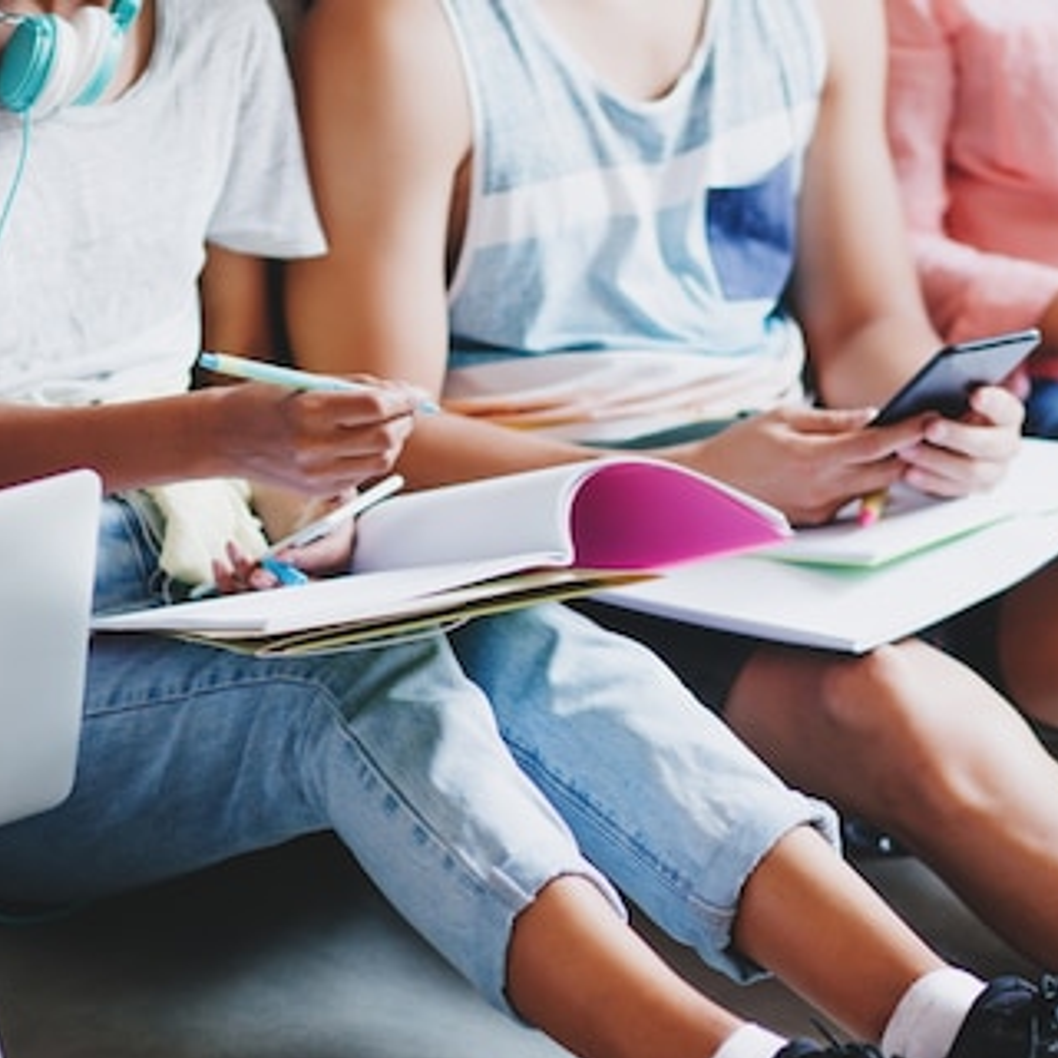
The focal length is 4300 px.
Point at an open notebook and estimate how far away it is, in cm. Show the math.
Pixel: (487, 557)
Endpoints: (97, 629), (765, 504)
Size in the image = √((765 - 97)² + (629 - 504)²) = 680 px
Physical size ≈ 37.4 cm
Distance = focal length × physical size / size in the image = 4300 × 37.4 / 680 = 236.5 cm
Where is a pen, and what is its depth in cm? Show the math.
Pixel: (285, 375)
Endpoints: (200, 358), (438, 408)
Size in the image = √((438 - 200)² + (408 - 358)²) = 243 px
Physical size ≈ 13.1 cm
Distance = focal length × physical size / size in the image = 4300 × 13.1 / 243 = 231.8 cm
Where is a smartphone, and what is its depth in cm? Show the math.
Pixel: (957, 375)
Endpoints: (874, 421), (1036, 332)
Size in the image = √((1036 - 874)² + (421 - 332)²) = 185 px
Physical size ≈ 10.8 cm
Distance = focal length × physical size / size in the image = 4300 × 10.8 / 185 = 251.0 cm
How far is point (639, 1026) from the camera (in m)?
2.245
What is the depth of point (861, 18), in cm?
291.9
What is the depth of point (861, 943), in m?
2.305
